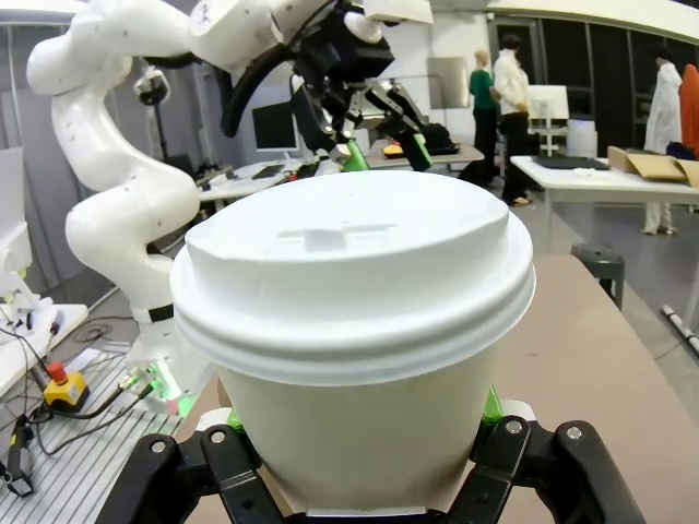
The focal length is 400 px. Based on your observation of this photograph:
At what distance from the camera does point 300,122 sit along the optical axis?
338 millimetres

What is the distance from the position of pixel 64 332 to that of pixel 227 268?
0.960 m

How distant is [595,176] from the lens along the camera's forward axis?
1.332 meters

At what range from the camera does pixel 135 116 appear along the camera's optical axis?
135.49 inches

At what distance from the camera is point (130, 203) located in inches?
21.66

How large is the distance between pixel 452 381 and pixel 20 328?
1.116 metres

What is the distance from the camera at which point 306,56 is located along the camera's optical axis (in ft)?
1.141

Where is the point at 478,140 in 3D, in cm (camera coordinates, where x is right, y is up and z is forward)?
(149.4, 150.7, 429.5)

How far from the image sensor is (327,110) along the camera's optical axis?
345mm

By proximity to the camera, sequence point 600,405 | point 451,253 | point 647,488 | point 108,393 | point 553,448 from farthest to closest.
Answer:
point 108,393 > point 600,405 > point 647,488 > point 553,448 > point 451,253

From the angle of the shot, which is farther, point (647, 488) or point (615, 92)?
point (615, 92)

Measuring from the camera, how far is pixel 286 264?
0.213ft

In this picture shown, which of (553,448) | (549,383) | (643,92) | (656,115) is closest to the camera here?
(553,448)

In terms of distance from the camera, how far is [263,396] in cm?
7.7

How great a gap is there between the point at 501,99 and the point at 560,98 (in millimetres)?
1169

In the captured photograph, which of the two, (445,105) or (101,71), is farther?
(445,105)

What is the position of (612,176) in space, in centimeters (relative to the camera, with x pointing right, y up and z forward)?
(104.3, 37.4, 131.6)

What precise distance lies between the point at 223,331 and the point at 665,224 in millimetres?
4326

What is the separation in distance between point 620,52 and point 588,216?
10.682 ft

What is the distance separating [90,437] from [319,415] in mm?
758

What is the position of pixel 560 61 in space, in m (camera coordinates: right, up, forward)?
(3.098, 3.066, 4.710)

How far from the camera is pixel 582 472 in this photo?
7.3 cm

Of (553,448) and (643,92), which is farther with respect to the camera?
(643,92)
